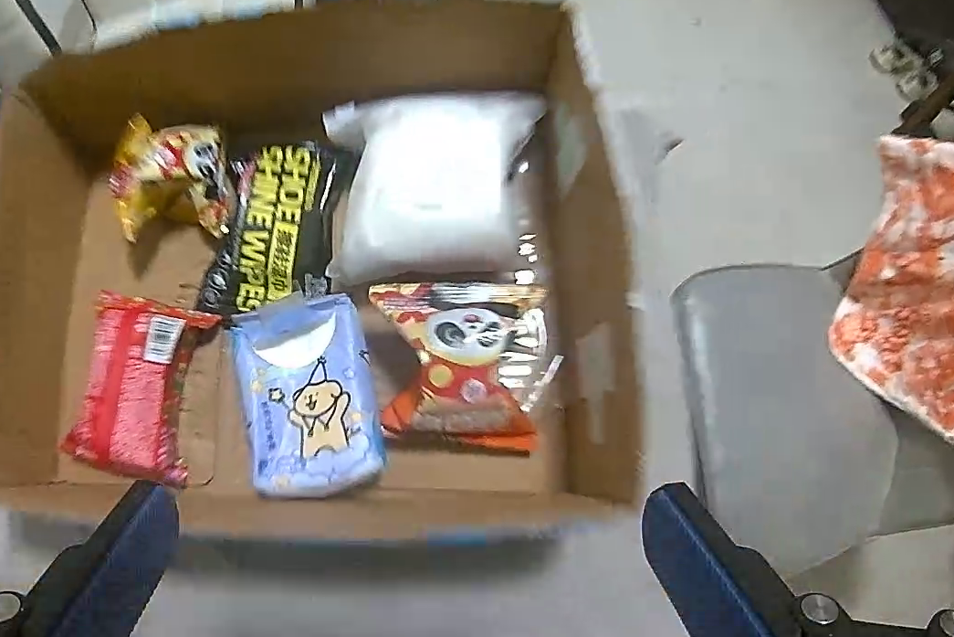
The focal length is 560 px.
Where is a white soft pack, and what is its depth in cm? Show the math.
Position in the image: (441, 185)
Opposite edges: (356, 177), (518, 203)
Apparent size = √((518 - 356)² + (203 - 177)²) = 164 px
Actual size ≈ 8.4 cm
Depth = focal length · actual size / apparent size = 560 · 8.4 / 164 = 28.7 cm
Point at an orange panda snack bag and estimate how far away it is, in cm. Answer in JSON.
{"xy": [468, 364], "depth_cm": 25.8}
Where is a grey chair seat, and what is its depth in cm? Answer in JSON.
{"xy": [779, 391], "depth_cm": 58.1}
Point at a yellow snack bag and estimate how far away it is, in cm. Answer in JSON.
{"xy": [167, 176], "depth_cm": 29.7}
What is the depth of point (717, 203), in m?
1.135
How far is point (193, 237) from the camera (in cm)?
34.0
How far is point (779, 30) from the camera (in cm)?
131.6
